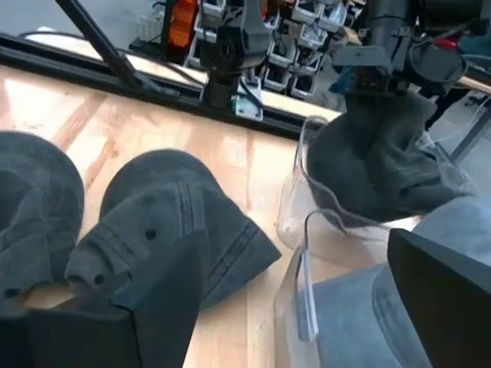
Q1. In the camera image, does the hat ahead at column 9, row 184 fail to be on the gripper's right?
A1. yes

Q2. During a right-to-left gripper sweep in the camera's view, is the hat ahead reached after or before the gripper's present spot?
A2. after

